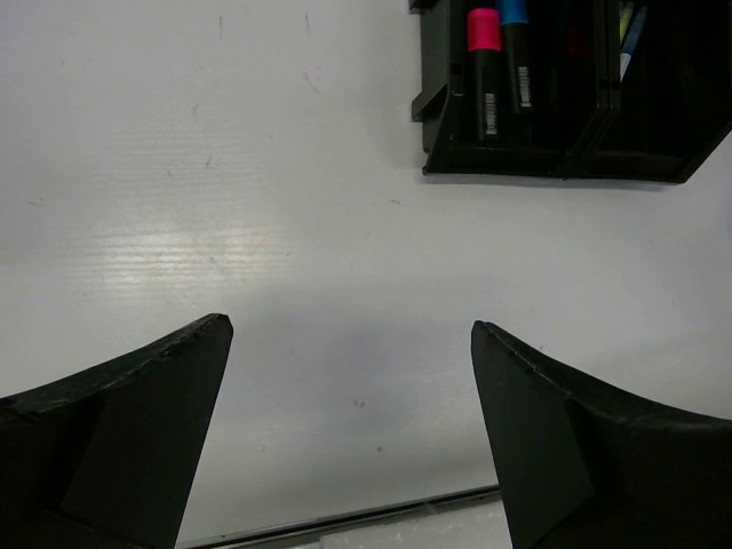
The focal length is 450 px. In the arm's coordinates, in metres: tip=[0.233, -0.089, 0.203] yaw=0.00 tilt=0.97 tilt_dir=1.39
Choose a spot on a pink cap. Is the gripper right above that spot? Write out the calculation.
Pink cap: at (484, 33)
Spot straight below the gripper: (294, 316)
Offset right in the image ≈ 0.146 m
Offset up in the image ≈ 0.228 m
Image right, in the arm's axes = (cos(yaw), sin(yaw)) = (cos(0.00), sin(0.00)) = (1.000, 0.000)
Image up, in the arm's axes = (-sin(yaw), cos(yaw)) = (0.000, 1.000)
Move = offset right × image right + offset up × image up = 0.146 × (1.000, 0.000) + 0.228 × (0.000, 1.000) = (0.146, 0.228) m
Target = tip + move = (0.233, -0.089) + (0.146, 0.228) = (0.379, 0.139) m
Length of the move = √(0.146² + 0.228²) = 0.271 m
Lined up (within 0.02 m)? 0.271 ≥ 0.02, so no
